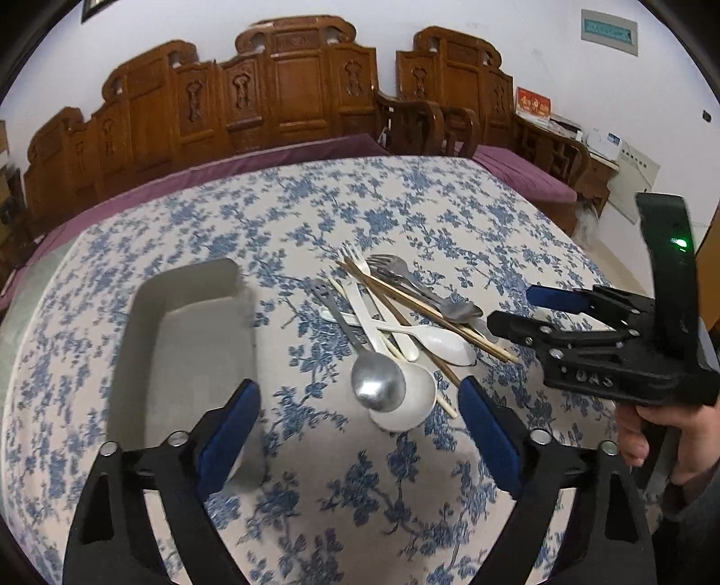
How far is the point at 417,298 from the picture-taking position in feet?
0.944

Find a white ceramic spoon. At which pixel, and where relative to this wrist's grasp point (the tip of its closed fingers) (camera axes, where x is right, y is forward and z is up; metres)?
[405,405], offset (0.037, 0.077, -0.044)

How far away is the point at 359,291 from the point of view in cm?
29.4

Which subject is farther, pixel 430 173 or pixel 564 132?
pixel 564 132

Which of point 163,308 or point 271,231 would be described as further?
point 271,231

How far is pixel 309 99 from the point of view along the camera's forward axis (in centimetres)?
92.9

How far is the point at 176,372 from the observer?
21.8 cm

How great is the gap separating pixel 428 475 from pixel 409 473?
1.5 cm

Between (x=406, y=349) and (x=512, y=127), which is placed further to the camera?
(x=512, y=127)

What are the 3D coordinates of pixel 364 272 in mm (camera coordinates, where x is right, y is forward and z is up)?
(5, 305, 38)

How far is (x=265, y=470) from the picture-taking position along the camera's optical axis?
172mm

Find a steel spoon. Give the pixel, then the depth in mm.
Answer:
[377,386], 218 mm

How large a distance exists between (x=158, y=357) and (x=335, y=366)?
186 mm

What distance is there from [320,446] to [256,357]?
10.1 centimetres

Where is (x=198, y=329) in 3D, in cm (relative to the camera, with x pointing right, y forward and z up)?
(-16.7, 25.2, -2.4)

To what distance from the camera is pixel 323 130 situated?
1019 millimetres

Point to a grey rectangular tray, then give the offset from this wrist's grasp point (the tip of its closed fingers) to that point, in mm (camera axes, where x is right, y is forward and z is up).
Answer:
(180, 351), offset (-180, 103, -11)

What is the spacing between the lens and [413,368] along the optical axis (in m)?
0.229

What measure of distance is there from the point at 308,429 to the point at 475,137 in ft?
2.783

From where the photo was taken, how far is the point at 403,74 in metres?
0.939
